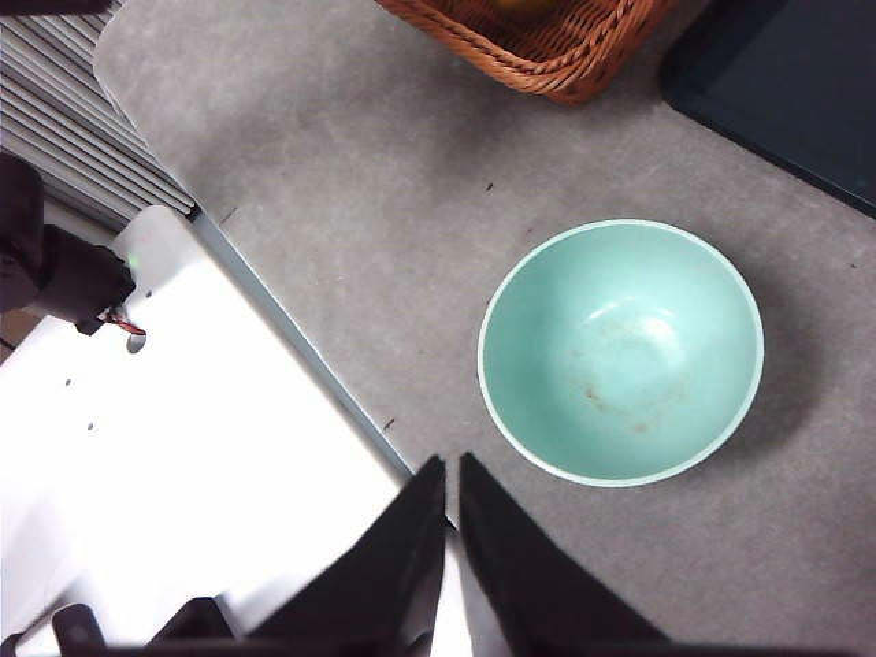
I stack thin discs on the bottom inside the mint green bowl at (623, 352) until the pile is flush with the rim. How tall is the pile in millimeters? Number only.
48
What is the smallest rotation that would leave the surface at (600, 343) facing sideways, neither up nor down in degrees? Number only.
82
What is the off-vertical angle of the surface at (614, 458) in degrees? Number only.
34
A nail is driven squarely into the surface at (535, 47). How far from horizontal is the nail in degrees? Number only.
87
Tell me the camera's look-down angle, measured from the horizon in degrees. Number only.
60
